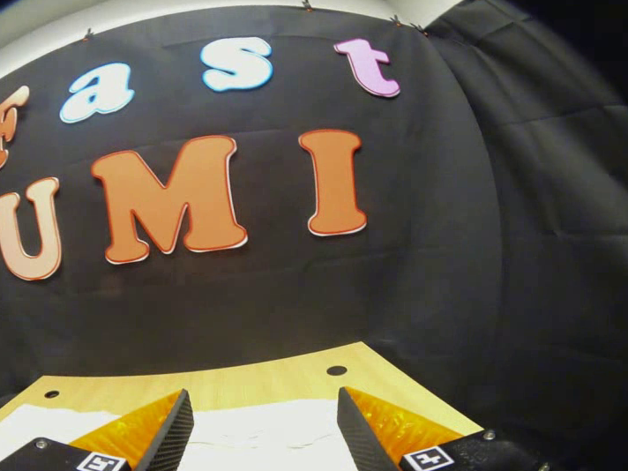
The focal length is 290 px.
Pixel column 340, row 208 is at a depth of 69 cm.
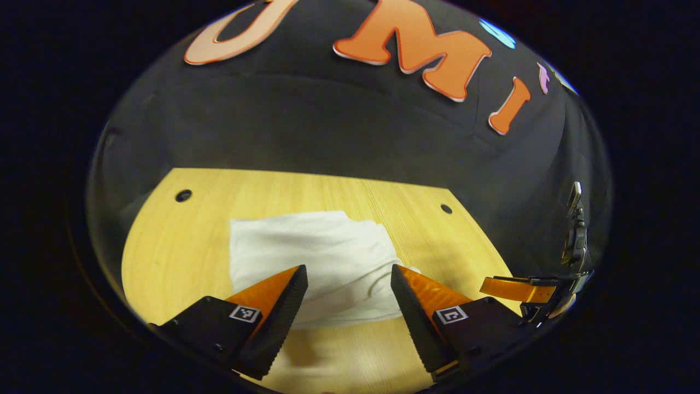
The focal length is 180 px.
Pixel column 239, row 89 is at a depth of 21 cm.
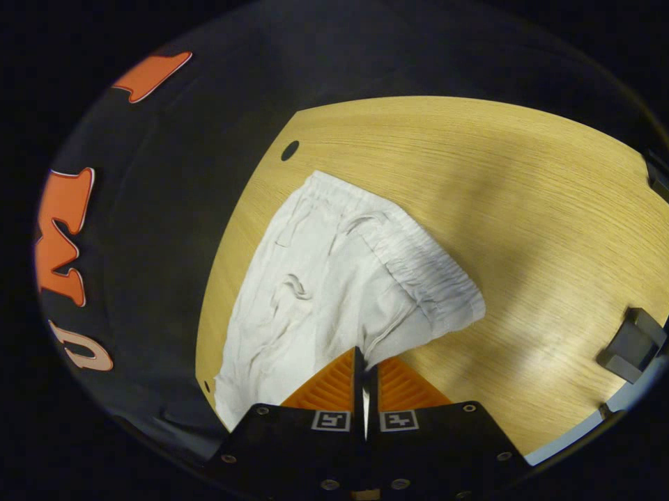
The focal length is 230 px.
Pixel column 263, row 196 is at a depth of 42 cm.
